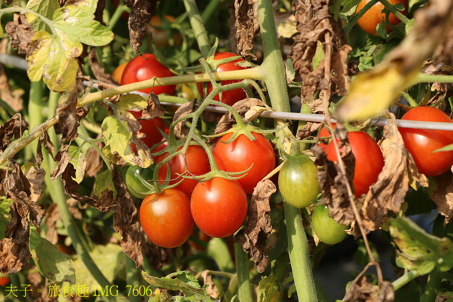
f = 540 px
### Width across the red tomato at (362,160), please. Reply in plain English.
The real width of the red tomato at (362,160) is roughly 3.9 cm.

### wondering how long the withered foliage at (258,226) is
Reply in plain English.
Taking its longest dimension, the withered foliage at (258,226) measures about 6.7 cm.

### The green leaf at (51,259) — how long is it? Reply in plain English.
Measured end to end, the green leaf at (51,259) is approximately 6.3 cm.

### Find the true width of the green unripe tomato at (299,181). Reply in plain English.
In reality, the green unripe tomato at (299,181) is 2.6 cm wide.

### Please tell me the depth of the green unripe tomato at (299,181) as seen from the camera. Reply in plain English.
The distance from the camera to the green unripe tomato at (299,181) is 35.9 cm.

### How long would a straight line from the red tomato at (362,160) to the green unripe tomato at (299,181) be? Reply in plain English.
Taking depth into account, the red tomato at (362,160) and the green unripe tomato at (299,181) are 4.3 cm apart.

